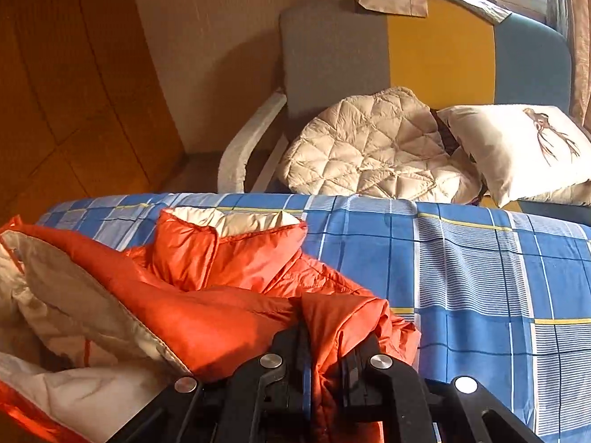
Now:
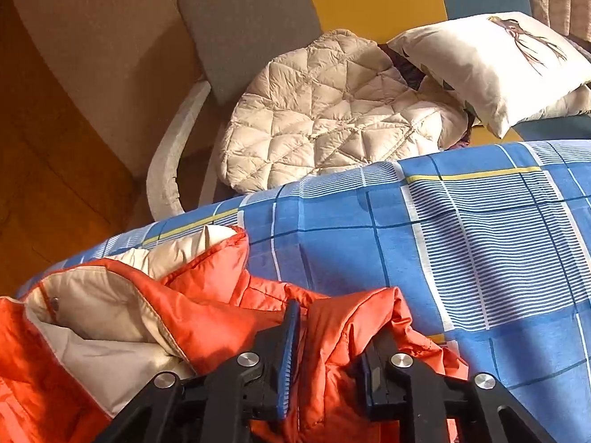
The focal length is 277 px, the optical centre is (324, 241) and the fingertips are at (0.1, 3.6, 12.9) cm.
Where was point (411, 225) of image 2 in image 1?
[414, 242]
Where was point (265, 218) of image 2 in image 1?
[322, 220]
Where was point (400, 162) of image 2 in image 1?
[417, 203]
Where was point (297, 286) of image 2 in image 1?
[331, 266]
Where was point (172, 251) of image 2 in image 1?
[249, 220]
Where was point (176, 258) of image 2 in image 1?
[251, 225]
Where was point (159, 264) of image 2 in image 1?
[235, 225]
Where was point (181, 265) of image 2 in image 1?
[255, 231]
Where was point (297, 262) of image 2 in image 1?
[336, 252]
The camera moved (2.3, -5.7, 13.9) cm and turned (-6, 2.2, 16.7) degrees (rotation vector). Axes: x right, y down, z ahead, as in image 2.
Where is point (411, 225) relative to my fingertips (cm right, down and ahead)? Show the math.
Match in image 1: (414, 242)
Lens distortion: small
Corrected for the turn = (414, 242) rotated by (6, -2.2, -16.7) degrees = (396, 189)
Shift in y = 189 - 225 = -36 px
Pixels from centre = 189 - 241 = -52 px
Depth = (focal length · move down - pixels from centre · move ahead) / shift = (277 · (-5.7) - (-52) · 13.9) / (-36) = (-1578.9 - (-722.8)) / (-36) = -856.1 / (-36) = 23.8 cm
Right of the camera ≈ 7.8 cm
Down from the camera ≈ -1.3 cm
Offset = (right, down, depth) - fingertips = (7.8, -1.3, 23.8) - (0.1, 3.6, 12.9) = (7.7, -4.9, 10.9) cm
Is that point where the fingertips would close? no
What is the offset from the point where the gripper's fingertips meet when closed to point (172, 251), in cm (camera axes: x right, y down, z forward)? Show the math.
Match in image 1: (249, 220)
Lens distortion: too large to triangulate
Depth by eye ≈ 24.2 cm
Right of the camera ≈ -14.9 cm
Down from the camera ≈ 1.1 cm
Offset = (right, down, depth) - fingertips = (-14.9, 1.1, 24.2) - (0.1, 3.6, 12.9) = (-15.0, -2.5, 11.3) cm
Is that point where the fingertips would close? no
